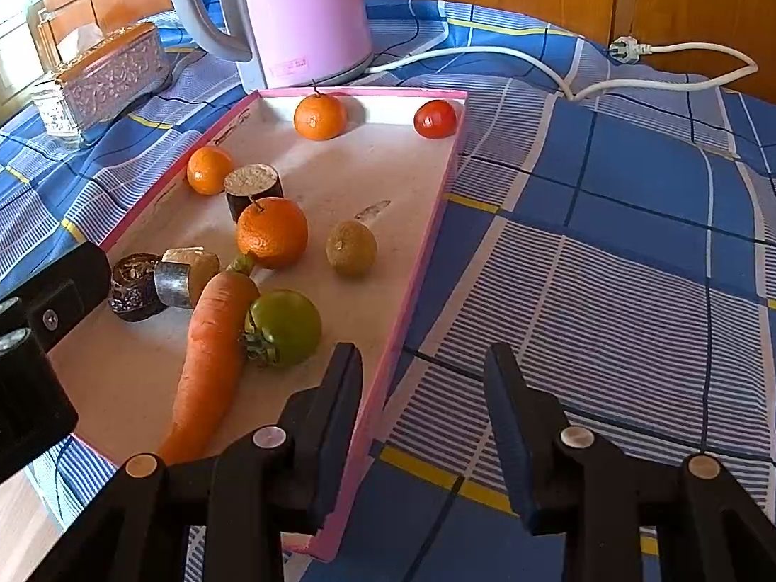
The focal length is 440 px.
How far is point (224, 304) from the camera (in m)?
0.175
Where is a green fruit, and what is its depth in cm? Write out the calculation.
Location: (283, 323)
Edges: (283, 289), (283, 366)
Span in the image = 366 − 289 = 77 px
Real span ≈ 3.2 cm
Distance from the camera = focal length × real span / span in the image = 440 × 3.2 / 77 = 18.3 cm
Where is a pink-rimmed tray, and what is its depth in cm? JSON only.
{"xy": [118, 371], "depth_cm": 17.8}
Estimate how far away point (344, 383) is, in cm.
9.9
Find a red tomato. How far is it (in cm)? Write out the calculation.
Location: (437, 122)
Edges: (413, 119), (457, 119)
Span in the image = 457 − 413 = 44 px
Real span ≈ 3.1 cm
Distance from the camera = focal length × real span / span in the image = 440 × 3.1 / 44 = 31.0 cm
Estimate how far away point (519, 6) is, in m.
0.460
